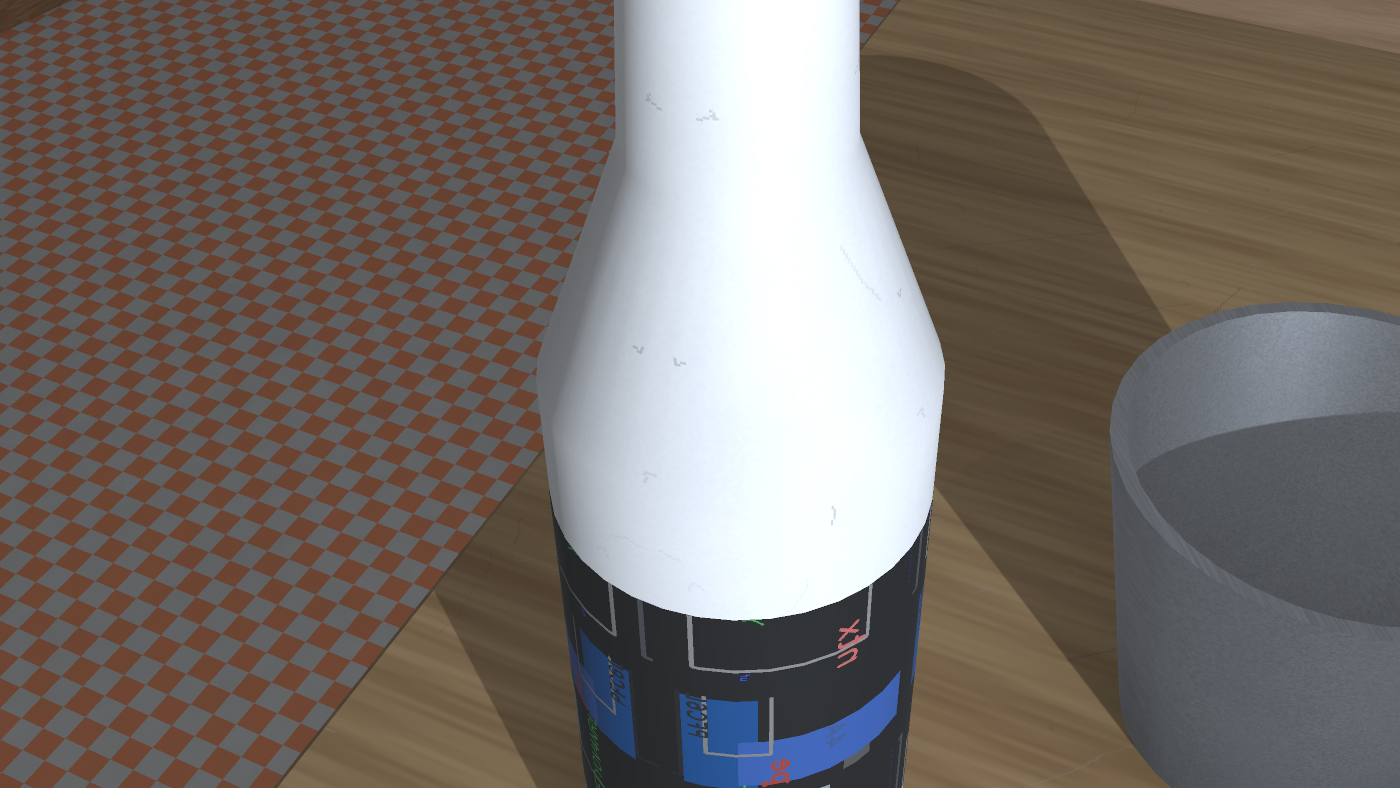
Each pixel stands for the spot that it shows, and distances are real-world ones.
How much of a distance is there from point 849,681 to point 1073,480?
178mm

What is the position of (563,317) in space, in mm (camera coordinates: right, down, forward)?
(-19, -11, 227)

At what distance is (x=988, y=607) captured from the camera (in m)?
0.382

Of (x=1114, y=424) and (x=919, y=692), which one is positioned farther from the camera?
(x=919, y=692)

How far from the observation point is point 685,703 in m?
0.249

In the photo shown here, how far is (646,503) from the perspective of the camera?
221 mm

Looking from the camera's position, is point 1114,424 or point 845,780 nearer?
point 845,780

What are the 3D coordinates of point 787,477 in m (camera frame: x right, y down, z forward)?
(0.012, 0.011, 0.217)

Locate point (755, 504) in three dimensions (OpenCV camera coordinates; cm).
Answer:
(0.7, 1.5, 21.8)

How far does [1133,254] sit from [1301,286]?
0.048m

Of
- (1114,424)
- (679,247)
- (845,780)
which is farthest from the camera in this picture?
(1114,424)

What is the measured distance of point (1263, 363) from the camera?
34.2cm

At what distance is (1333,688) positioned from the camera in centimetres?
28.8

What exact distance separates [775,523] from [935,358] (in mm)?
35

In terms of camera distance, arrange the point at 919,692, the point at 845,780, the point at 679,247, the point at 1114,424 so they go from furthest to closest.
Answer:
the point at 919,692
the point at 1114,424
the point at 845,780
the point at 679,247

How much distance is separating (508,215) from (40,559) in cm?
70.3

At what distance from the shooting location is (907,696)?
10.81 inches

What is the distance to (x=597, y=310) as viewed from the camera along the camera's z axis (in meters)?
0.217

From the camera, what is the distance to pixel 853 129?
0.674ft

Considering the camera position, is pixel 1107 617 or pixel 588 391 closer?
pixel 588 391

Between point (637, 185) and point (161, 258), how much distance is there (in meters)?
1.903

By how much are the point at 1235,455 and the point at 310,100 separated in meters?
2.045

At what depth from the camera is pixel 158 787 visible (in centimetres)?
142.8
